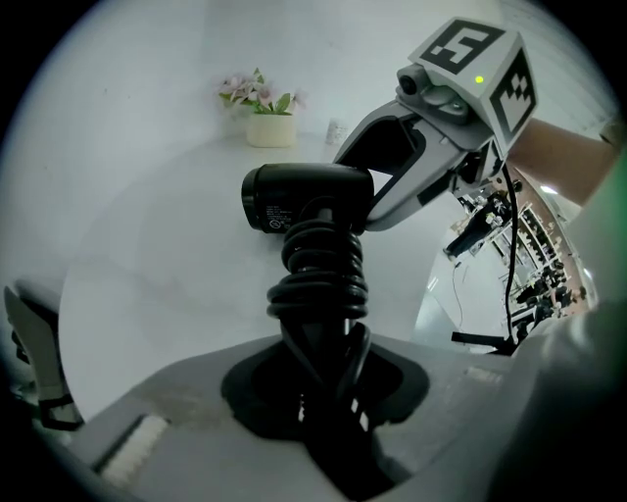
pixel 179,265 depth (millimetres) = 121
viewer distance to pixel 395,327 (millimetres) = 136
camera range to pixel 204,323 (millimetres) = 102
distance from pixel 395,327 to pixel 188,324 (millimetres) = 198
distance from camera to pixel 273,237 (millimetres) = 170
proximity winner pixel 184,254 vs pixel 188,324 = pixel 188,324
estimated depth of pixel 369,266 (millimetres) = 172
